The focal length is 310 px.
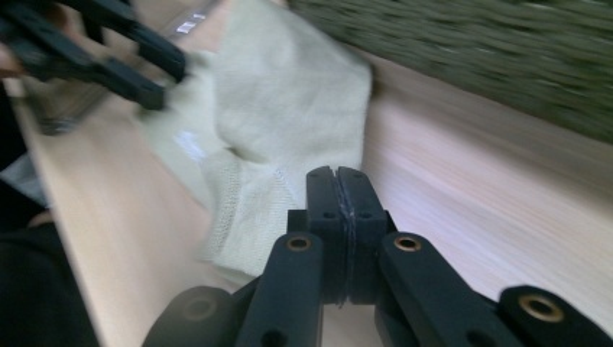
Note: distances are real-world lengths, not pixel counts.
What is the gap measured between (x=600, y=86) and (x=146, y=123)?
0.233 meters

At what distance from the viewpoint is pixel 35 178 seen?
1367 mm

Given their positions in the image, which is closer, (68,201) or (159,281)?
(159,281)

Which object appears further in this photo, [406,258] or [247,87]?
[247,87]

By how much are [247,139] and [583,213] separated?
0.466 ft

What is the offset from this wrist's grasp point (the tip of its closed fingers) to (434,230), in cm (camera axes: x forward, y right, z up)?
(0.9, 4.1, -1.4)

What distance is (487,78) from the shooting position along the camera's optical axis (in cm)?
13.2

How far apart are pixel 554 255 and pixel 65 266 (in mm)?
315

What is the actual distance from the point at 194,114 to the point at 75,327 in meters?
0.169

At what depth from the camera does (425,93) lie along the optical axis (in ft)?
0.502

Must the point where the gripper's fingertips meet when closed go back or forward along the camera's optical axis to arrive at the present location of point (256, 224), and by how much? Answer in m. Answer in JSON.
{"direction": "forward", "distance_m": 0.025}

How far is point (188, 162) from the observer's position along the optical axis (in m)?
0.182

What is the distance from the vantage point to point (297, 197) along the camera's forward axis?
0.133 metres

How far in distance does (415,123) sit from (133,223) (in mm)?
159

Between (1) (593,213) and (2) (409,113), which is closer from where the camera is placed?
(1) (593,213)

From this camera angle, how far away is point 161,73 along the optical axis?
23.8 cm

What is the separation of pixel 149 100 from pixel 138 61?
0.085m

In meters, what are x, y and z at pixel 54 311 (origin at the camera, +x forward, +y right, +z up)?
(0.222, -0.179, -0.099)

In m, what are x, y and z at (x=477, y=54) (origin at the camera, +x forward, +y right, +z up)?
(0.127, 0.070, 0.049)

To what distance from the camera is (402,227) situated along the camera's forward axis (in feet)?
0.414

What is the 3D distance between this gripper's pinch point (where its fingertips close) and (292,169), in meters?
0.036

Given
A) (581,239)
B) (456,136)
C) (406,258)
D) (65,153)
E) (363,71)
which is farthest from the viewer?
(65,153)

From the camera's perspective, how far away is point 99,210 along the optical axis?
0.190 m

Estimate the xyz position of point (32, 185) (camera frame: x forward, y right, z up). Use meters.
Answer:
(1.349, -1.183, -0.053)

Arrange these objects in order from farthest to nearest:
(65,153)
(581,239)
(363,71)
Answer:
(65,153) > (363,71) > (581,239)

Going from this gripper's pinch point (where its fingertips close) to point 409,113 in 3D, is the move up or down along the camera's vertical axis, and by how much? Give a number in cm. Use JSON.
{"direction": "up", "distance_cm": 3.7}

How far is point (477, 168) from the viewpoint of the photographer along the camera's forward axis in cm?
12.7
